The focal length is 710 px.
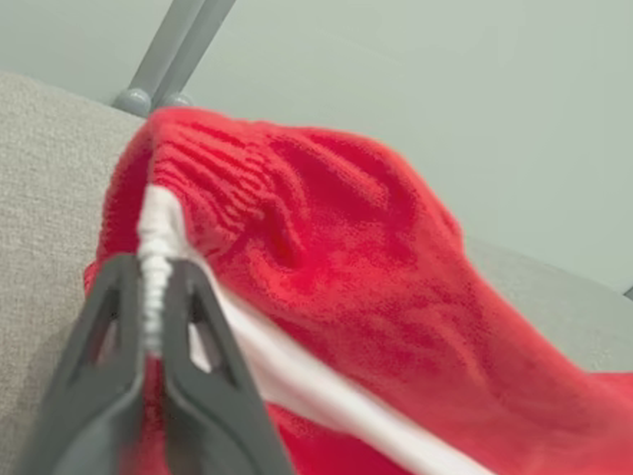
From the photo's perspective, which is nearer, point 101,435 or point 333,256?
point 101,435

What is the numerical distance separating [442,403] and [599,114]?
3.039 ft

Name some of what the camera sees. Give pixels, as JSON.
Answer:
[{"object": "elastic waistband", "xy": [154, 247]}]

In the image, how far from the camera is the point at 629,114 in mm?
1002

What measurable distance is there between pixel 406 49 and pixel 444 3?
0.057m

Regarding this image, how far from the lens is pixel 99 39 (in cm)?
64.1

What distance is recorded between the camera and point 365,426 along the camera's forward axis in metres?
0.123

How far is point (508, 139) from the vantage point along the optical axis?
37.65 inches

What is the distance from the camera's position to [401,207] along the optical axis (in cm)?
11.4

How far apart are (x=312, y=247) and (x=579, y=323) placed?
1.474 feet

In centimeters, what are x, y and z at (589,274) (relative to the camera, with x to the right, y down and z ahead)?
(40.8, 5.8, 121.8)

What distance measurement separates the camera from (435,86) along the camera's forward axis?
33.63 inches

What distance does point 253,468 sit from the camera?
6.8 centimetres

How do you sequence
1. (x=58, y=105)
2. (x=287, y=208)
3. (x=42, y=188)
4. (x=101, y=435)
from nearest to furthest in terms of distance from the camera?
1. (x=101, y=435)
2. (x=287, y=208)
3. (x=42, y=188)
4. (x=58, y=105)

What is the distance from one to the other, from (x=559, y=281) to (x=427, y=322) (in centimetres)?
49.9

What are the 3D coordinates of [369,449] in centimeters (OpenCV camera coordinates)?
(0.9, 3.7, 12.8)

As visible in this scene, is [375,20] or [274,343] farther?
[375,20]

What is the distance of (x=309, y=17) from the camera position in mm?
733
